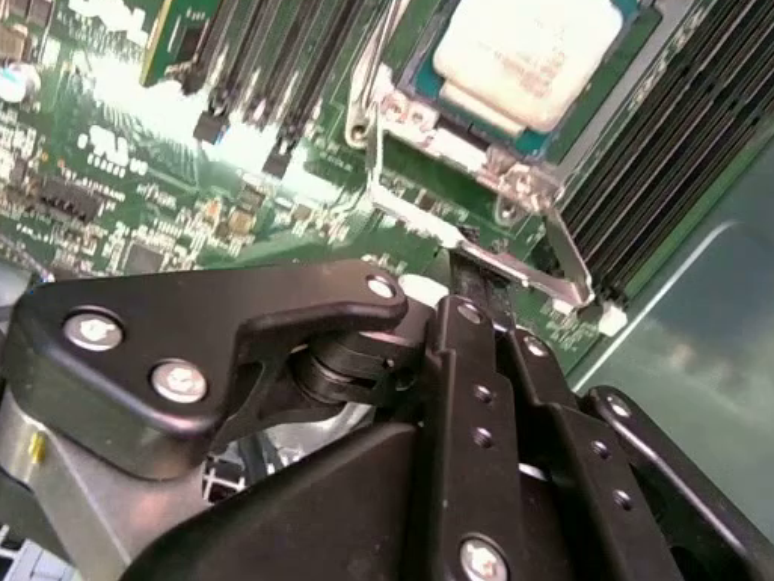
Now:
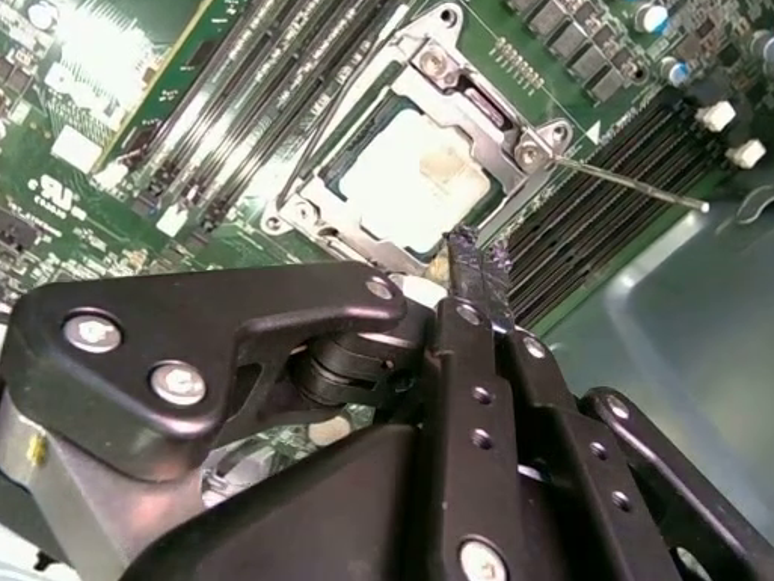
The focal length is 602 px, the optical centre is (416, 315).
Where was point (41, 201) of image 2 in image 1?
[95, 160]
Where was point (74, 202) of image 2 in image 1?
[131, 154]
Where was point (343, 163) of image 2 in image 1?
[433, 31]
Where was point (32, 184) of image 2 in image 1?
[82, 142]
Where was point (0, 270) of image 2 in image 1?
[70, 254]
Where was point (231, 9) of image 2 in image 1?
out of view
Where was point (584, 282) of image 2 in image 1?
[752, 136]
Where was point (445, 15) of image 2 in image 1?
out of view
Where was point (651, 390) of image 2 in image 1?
out of view
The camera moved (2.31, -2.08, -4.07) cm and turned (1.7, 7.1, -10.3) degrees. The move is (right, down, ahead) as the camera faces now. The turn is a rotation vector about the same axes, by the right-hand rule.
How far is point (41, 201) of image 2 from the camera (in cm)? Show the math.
In image 1: (95, 160)
Lens distortion: small
Corrected for the turn = (95, 160) rotated by (-1.7, -7.1, 10.3) degrees = (31, 103)
Parallax in y = 103 - 201 = -98 px
Pixels from centre = 103 - 315 = -212 px
Depth = (focal length × move down - pixels from centre × move ahead) / parallax = (602 × (-2.08) - (-212) × (-4.07)) / (-98) = (-1252.16 - 862.84) / (-98) = -2115 / (-98) = 21.6 cm
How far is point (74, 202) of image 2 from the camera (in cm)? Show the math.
In image 1: (131, 154)
Lens distortion: small
Corrected for the turn = (131, 154) rotated by (-1.7, -7.1, 10.3) degrees = (72, 105)
Parallax in y = 105 - 202 = -97 px
Pixels from centre = 105 - 315 = -210 px
Depth = (focal length × move down - pixels from centre × move ahead) / parallax = (602 × (-2.08) - (-210) × (-4.07)) / (-97) = (-1252.16 - 854.7) / (-97) = -2106.86 / (-97) = 21.7 cm
